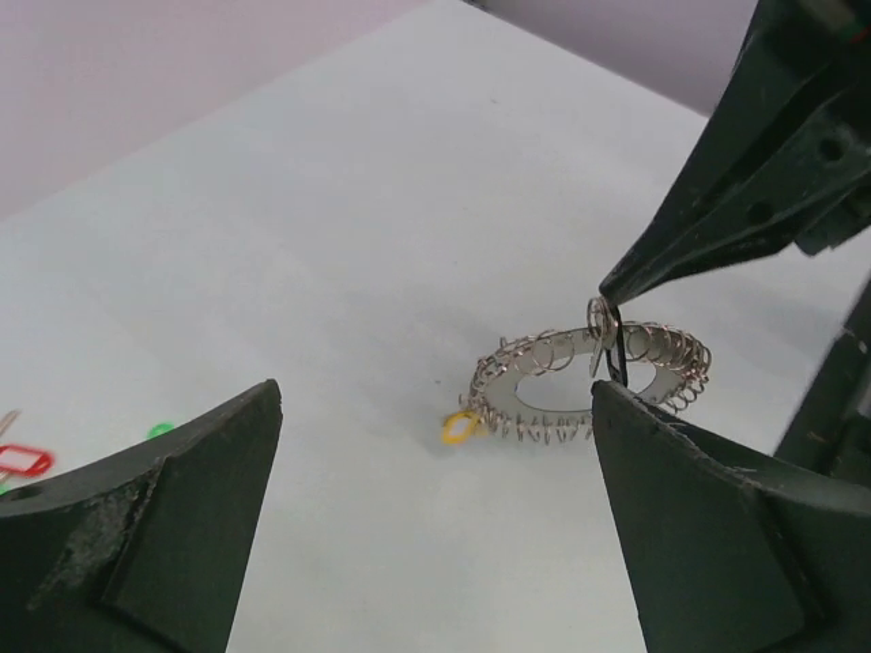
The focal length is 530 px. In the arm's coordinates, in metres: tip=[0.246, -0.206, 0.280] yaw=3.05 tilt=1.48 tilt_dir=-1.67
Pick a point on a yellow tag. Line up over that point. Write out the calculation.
Yellow tag: at (452, 436)
Spot straight below the gripper: (426, 572)
Gap right in the picture ~ 0.019 m
Gap up in the picture ~ 0.092 m
Picture right, in the arm's axes = (cos(yaw), sin(yaw)) = (cos(3.05), sin(3.05)) = (-0.996, 0.091)
Picture up, in the arm's axes = (-sin(yaw), cos(yaw)) = (-0.091, -0.996)
Move = gap right * picture right + gap up * picture up = 0.019 * (-0.996, 0.091) + 0.092 * (-0.091, -0.996) = (-0.027, -0.090) m
New position = tip + move = (0.246, -0.206) + (-0.027, -0.090) = (0.219, -0.296) m
Distance to move = sqrt((-0.027)**2 + (-0.090)**2) = 0.094 m
Lined up already (within 0.02 m)? 0.094 >= 0.02, so no
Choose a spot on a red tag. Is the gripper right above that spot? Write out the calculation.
Red tag: at (22, 461)
Spot straight below the gripper: (426, 572)
Gap right in the picture ~ -0.309 m
Gap up in the picture ~ 0.076 m
Picture right, in the arm's axes = (cos(yaw), sin(yaw)) = (cos(3.05), sin(3.05)) = (-0.996, 0.091)
Picture up, in the arm's axes = (-sin(yaw), cos(yaw)) = (-0.091, -0.996)
Move = gap right * picture right + gap up * picture up = -0.309 * (-0.996, 0.091) + 0.076 * (-0.091, -0.996) = (0.301, -0.104) m
New position = tip + move = (0.246, -0.206) + (0.301, -0.104) = (0.547, -0.310) m
Distance to move = sqrt(0.301**2 + (-0.104)**2) = 0.318 m
Lined up (within 0.02 m)? 0.318 >= 0.02, so no
